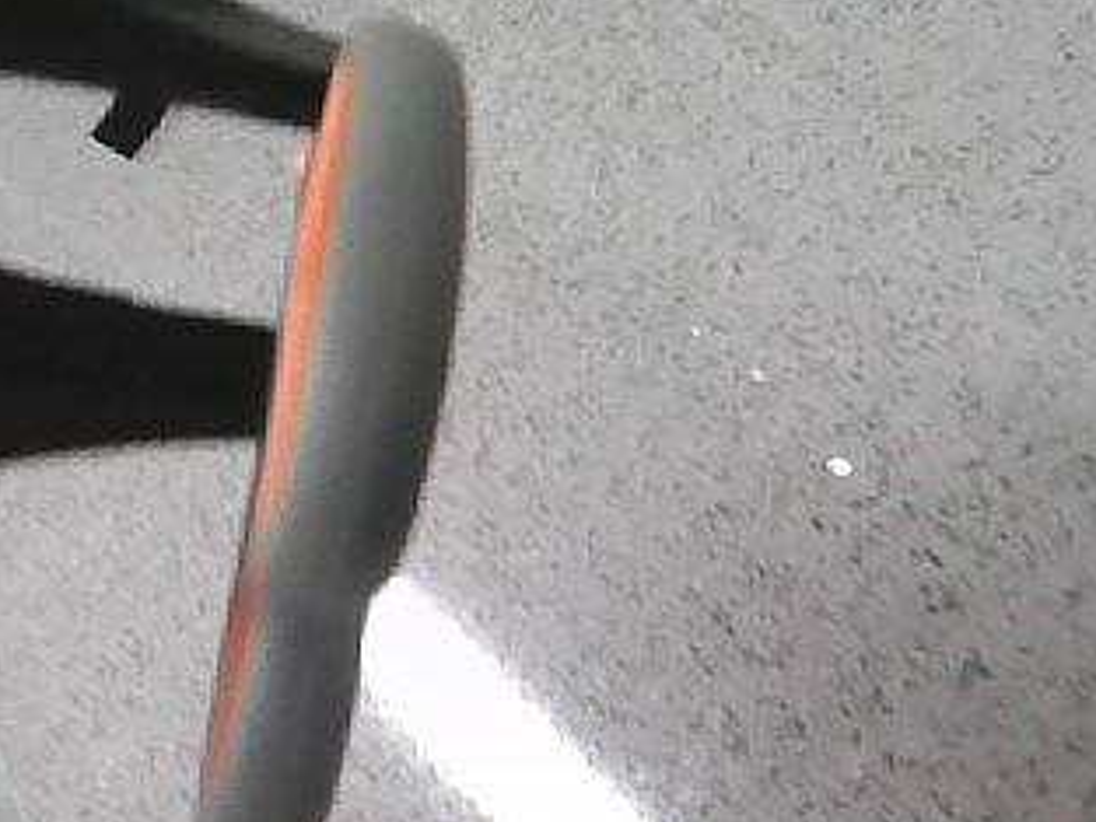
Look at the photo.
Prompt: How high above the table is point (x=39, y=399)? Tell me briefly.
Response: Its height is 0.22m.

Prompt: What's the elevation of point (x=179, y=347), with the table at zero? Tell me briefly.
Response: It's 0.21m up.

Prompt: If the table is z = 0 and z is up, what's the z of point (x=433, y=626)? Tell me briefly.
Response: It's 0.00m up.

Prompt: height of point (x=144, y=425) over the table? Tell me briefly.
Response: It's 0.21m up.

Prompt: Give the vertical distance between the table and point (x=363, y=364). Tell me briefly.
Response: It's 0.24m up.

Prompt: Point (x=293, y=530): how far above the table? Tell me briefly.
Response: Its height is 0.23m.

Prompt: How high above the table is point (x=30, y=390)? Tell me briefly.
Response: It's 0.23m up.

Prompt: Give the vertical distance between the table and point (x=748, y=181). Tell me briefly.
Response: Its height is 0.00m.

